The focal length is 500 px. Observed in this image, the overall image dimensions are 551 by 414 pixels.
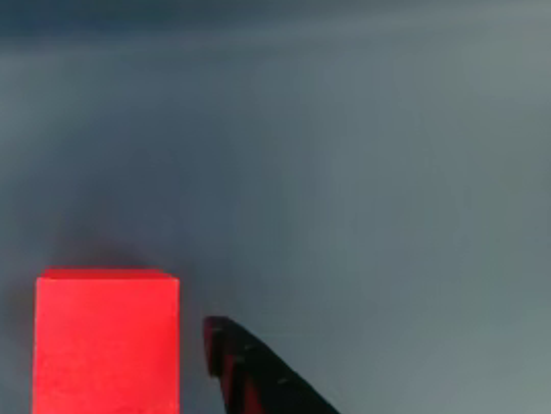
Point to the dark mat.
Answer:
(458, 135)

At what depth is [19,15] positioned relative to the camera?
0.150 meters

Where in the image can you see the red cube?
[107,351]

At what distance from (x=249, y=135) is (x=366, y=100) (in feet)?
0.141

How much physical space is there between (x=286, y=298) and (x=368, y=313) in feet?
0.091

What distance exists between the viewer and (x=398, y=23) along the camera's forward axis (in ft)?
0.645

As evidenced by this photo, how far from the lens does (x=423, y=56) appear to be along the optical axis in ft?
0.653

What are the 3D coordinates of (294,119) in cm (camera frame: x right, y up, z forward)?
(0.6, 3.0, 18.3)

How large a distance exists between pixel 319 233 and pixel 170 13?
9.1cm

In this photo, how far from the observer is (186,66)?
170 millimetres

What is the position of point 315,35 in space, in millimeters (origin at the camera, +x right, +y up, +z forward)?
(13, 60, 186)

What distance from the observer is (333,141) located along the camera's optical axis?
187 millimetres

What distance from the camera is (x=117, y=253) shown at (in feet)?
0.527

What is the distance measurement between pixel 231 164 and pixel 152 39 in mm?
51

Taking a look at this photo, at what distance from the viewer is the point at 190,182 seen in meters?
0.170

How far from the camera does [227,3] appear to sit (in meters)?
0.176
